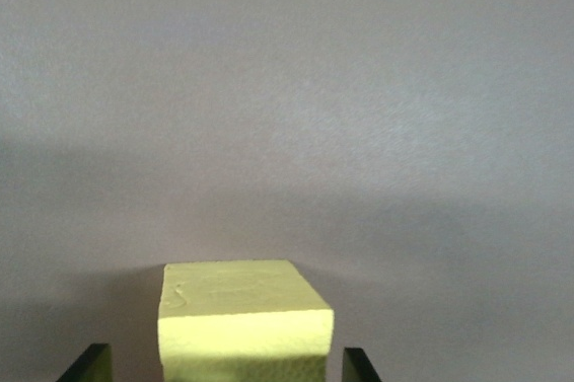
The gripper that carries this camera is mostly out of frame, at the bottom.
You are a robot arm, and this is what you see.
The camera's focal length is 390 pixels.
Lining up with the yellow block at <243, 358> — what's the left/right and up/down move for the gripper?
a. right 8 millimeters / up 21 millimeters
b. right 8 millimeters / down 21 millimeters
a
